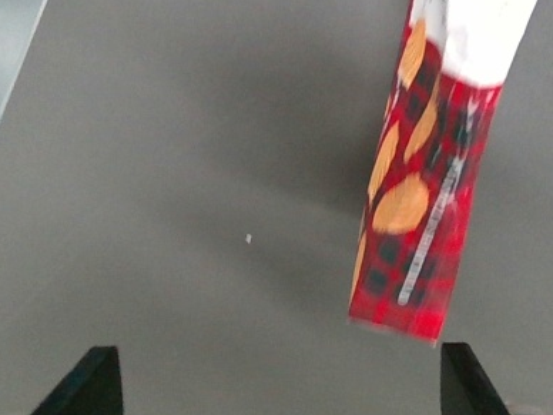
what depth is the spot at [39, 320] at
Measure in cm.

around 44.9cm

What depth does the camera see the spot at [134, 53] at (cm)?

around 32.9cm

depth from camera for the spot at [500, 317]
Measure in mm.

around 348mm

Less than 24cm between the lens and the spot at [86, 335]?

nope

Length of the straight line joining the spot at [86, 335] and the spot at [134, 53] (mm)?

around 231mm

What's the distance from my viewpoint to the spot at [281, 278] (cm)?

around 37.6cm

